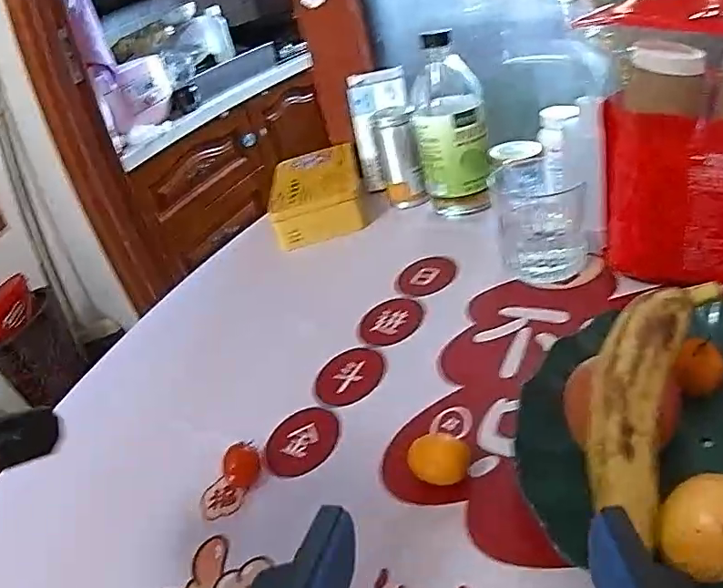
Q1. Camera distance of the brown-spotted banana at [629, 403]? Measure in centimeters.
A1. The camera is 23.0 centimeters from the brown-spotted banana at [629, 403].

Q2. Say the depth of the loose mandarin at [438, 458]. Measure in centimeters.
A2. It's 30.7 centimeters away.

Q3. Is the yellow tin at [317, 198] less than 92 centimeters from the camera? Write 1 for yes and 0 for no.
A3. 1

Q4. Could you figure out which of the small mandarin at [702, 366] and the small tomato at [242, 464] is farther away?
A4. The small tomato is the farther one.

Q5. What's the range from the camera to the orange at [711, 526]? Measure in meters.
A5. 0.195 meters.

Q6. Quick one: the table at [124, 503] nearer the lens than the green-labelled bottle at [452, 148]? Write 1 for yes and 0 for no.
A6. 1

